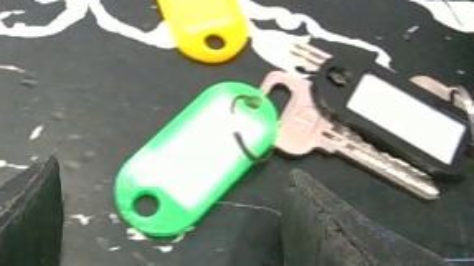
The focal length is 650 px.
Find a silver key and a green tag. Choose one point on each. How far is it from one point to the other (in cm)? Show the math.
Silver key: at (306, 131), depth ≈ 17.0 cm
Green tag: at (170, 184), depth ≈ 15.5 cm
Difference across the image ≈ 3.7 cm
Depth difference = 17.0 − 15.5 = 1.5 cm
Total distance = √(difference across the image² + depth difference²) = √(3.7² + 1.5²) = 4.0 cm
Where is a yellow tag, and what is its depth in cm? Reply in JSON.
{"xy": [200, 7], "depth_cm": 18.5}
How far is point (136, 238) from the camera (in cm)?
15.1
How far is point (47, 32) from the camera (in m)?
0.179
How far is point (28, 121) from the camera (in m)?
0.164
